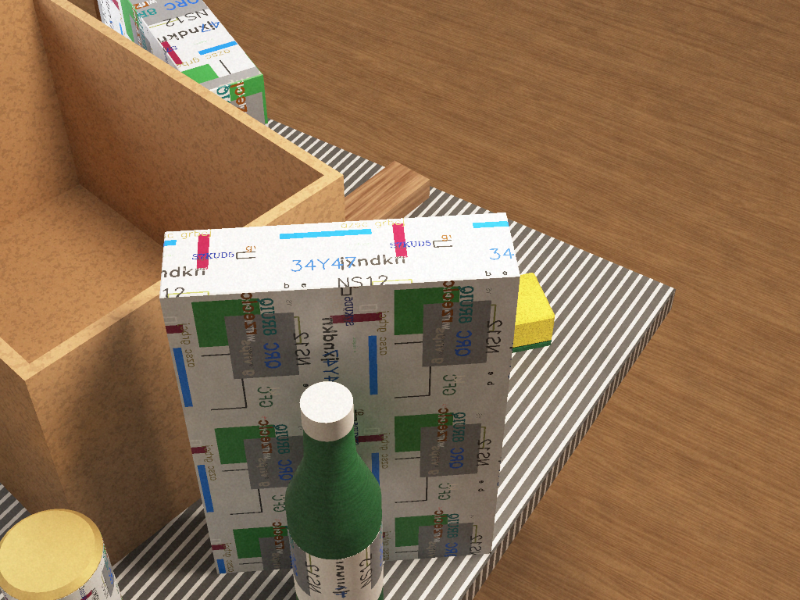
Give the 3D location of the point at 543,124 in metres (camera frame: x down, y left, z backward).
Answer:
(-0.396, -0.324, -2.628)

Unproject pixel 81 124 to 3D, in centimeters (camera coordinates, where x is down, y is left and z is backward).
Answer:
(-16.0, 29.0, -106.0)

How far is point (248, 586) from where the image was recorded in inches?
32.79

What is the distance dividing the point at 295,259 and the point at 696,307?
169.2 cm

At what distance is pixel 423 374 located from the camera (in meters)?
0.701

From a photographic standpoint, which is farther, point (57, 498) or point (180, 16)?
point (180, 16)

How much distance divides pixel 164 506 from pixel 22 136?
402 millimetres

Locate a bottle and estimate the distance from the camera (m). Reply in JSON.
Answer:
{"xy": [333, 505], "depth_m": 0.689}

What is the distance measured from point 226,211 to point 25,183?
0.840 feet

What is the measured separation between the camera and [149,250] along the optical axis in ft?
3.522

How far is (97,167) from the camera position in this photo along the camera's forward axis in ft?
3.567

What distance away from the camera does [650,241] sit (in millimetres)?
2356

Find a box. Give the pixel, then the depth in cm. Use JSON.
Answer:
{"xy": [364, 333], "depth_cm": 67.1}

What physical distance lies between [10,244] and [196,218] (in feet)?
0.678

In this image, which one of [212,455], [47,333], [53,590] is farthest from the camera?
[47,333]

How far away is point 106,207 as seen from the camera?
43.92 inches

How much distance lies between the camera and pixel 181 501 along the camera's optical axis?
2.850ft

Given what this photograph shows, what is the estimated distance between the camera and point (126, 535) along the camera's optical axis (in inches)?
32.97

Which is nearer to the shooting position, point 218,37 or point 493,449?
point 493,449
